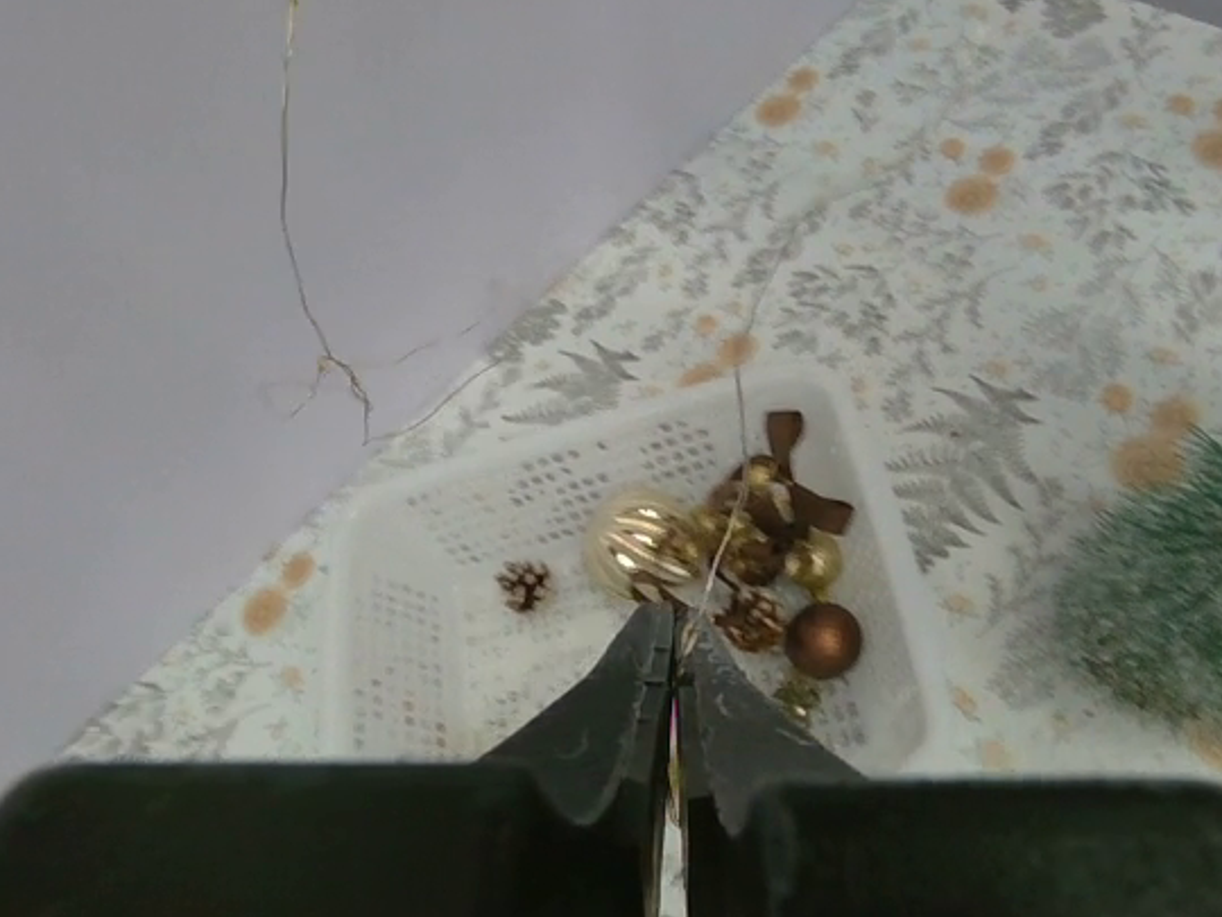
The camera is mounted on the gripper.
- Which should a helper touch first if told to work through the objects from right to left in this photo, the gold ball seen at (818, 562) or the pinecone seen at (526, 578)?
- The gold ball.
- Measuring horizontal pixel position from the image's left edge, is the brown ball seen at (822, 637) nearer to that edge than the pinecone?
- No.
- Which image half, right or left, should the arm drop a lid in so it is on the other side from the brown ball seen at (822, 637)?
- Left.
